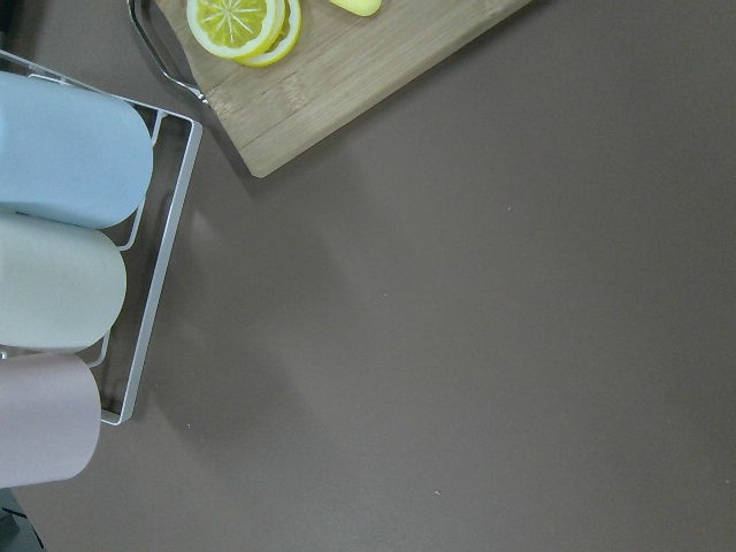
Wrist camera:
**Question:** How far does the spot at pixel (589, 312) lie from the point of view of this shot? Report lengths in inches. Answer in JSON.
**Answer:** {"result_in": 13.8}

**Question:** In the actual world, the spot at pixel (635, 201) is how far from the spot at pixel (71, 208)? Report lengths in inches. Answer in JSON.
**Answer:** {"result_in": 13.1}

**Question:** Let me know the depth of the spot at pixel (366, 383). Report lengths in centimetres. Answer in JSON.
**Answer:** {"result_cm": 37.5}

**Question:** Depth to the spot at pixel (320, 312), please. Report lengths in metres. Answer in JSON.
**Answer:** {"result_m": 0.376}

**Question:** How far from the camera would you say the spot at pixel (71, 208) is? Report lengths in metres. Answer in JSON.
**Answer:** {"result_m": 0.277}

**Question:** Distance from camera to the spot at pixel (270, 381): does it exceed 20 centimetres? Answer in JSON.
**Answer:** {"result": true}

